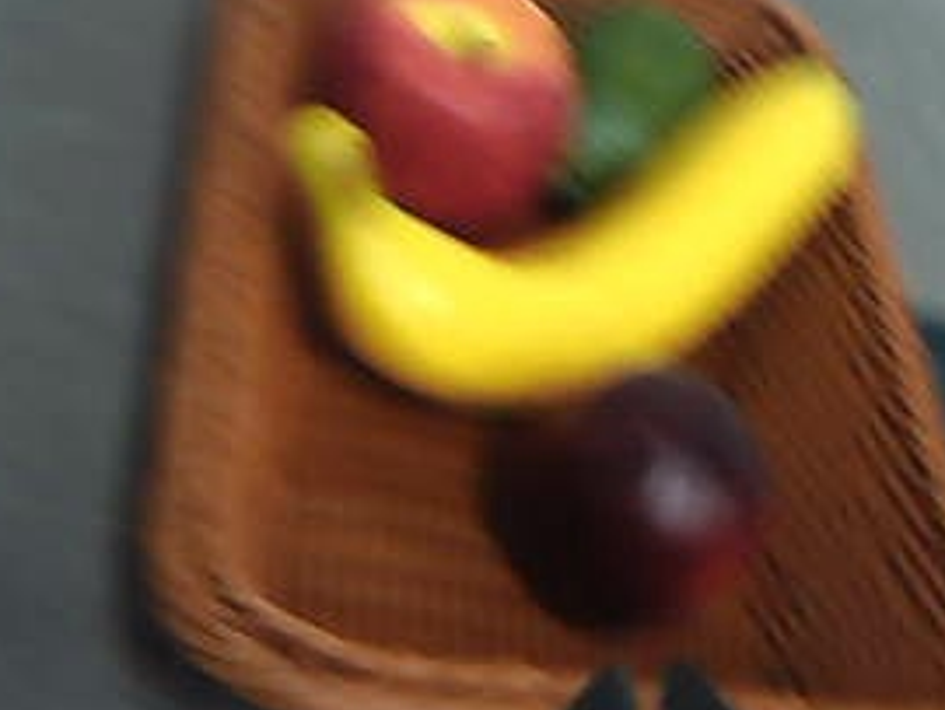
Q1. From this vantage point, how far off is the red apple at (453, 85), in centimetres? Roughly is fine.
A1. About 40 centimetres

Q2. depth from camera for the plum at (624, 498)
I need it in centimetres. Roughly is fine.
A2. About 35 centimetres

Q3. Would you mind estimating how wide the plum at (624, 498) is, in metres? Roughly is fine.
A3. About 0.07 metres

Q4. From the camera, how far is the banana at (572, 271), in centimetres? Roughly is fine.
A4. About 41 centimetres

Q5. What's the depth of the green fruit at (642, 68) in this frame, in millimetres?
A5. About 460 millimetres

